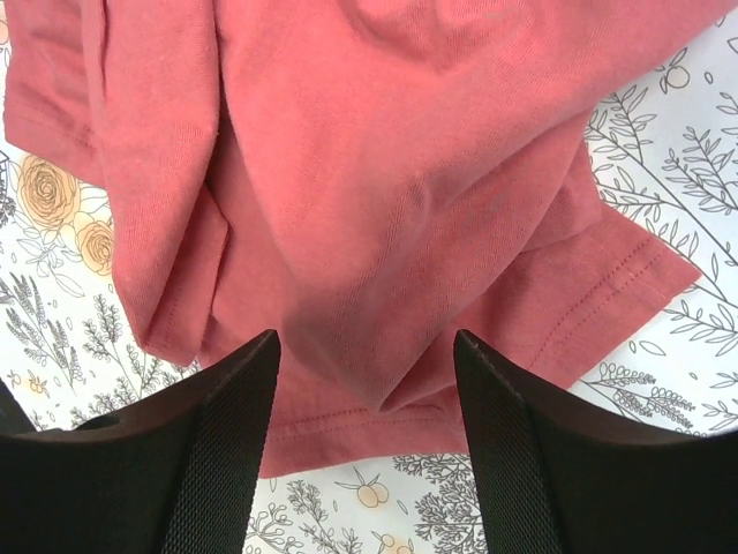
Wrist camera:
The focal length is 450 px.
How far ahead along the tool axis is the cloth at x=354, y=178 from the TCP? About 1.3 inches along the axis.
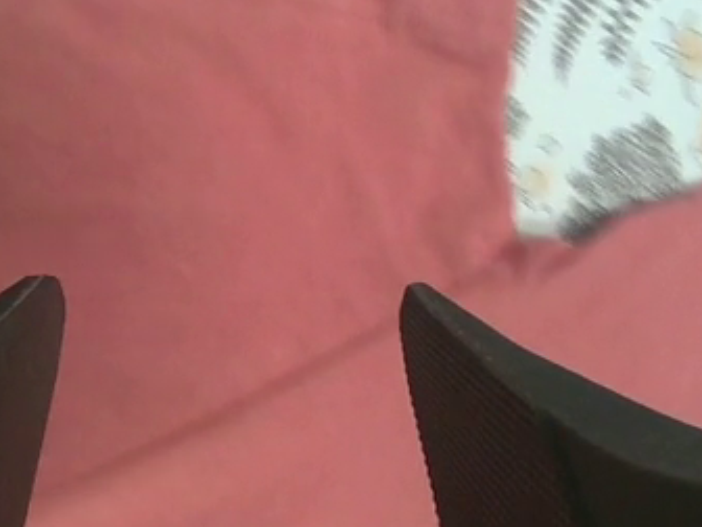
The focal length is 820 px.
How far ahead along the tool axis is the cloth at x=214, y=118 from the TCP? About 3.4 inches along the axis.
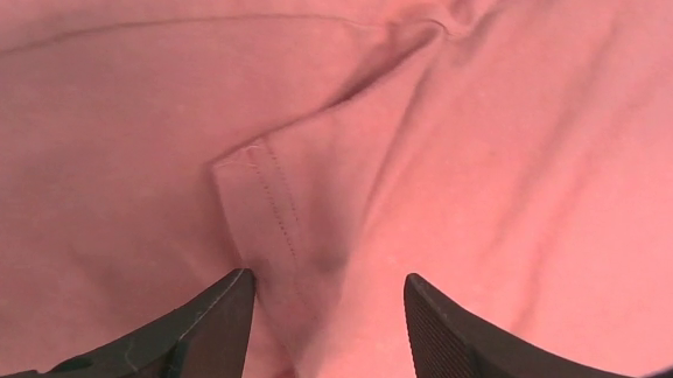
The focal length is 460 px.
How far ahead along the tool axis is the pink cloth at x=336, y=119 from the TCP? About 2.0 inches along the axis.
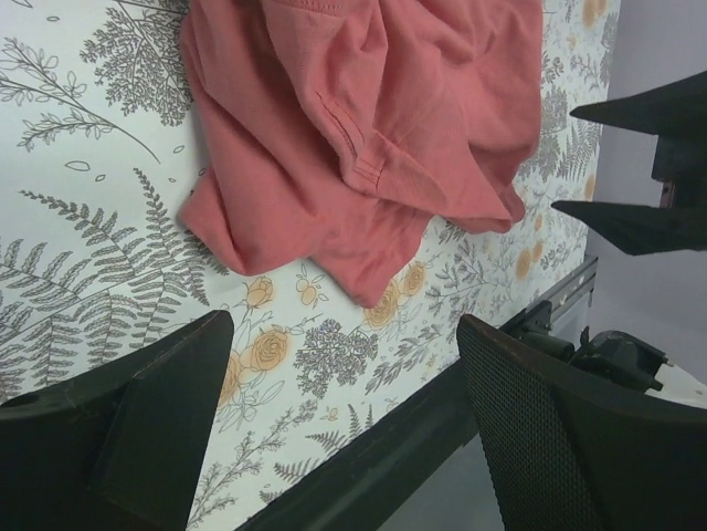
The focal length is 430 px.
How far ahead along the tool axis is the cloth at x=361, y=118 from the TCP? About 3.9 inches along the axis.
